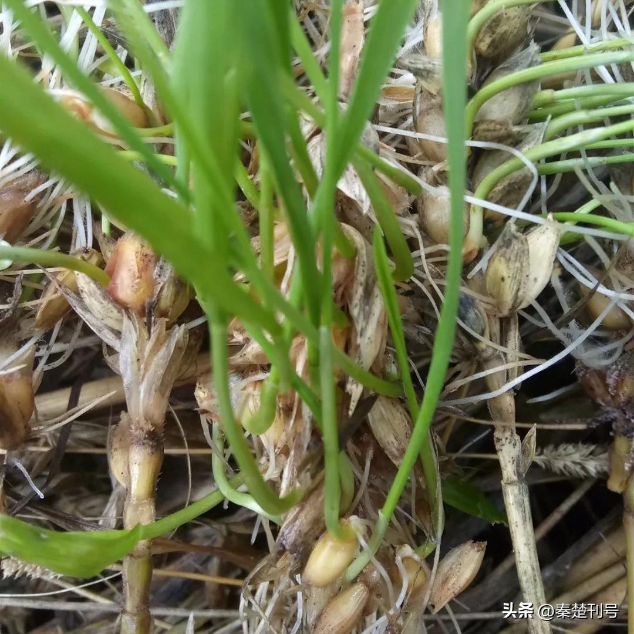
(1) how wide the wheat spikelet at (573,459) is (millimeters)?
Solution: 5 mm
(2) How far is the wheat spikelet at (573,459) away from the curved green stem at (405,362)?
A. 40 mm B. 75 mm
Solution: A.
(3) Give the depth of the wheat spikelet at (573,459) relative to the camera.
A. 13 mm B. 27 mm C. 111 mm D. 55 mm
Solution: C.
